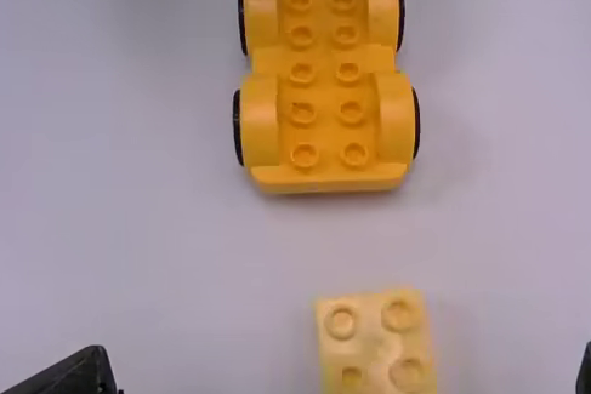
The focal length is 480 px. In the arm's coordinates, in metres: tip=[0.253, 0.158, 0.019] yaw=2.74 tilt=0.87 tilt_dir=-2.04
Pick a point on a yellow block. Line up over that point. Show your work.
Yellow block: pixel (381, 387)
Where the gripper would land: (338, 380)
Offset right in the image ≈ 0.012 m
Offset up in the image ≈ -0.002 m
Image right, in the arm's axes = (cos(yaw), sin(yaw)) = (cos(2.74), sin(2.74)) = (-0.920, 0.391)
Image up, in the arm's axes = (-sin(yaw), cos(yaw)) = (-0.391, -0.920)
Move = offset right × image right + offset up × image up = 0.012 × (-0.920, 0.391) + (-0.002) × (-0.391, -0.920) = (-0.010, 0.007) m
Target = tip + move = (0.253, 0.158) + (-0.010, 0.007) = (0.243, 0.165) m
Length of the move = √((-0.010)² + 0.007²) = 0.012 m
Already lined up (within 0.02 m)? 0.012 < 0.02, so yes
